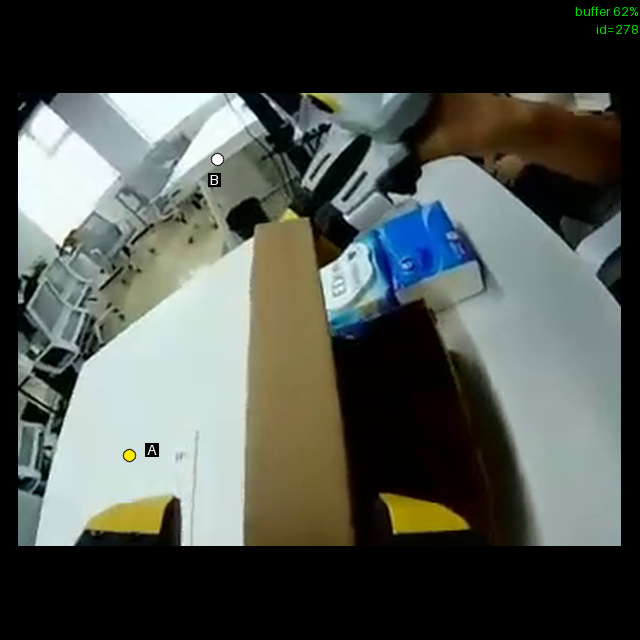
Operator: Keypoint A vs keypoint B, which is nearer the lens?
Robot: keypoint A
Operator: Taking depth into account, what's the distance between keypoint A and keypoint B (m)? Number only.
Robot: 1.94
